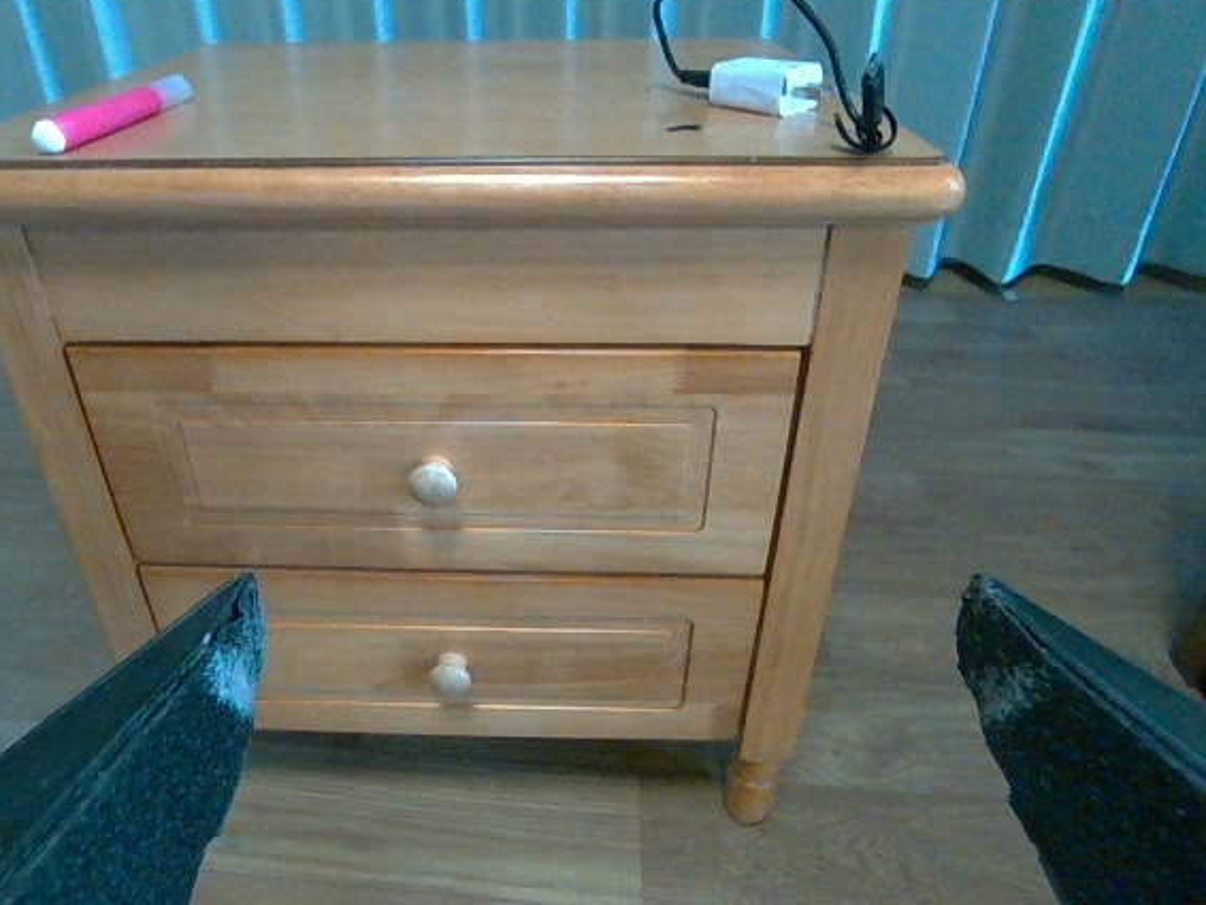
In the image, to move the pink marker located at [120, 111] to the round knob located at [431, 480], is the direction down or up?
down
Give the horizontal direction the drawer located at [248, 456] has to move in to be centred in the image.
right
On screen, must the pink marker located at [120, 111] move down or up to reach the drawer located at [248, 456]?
down
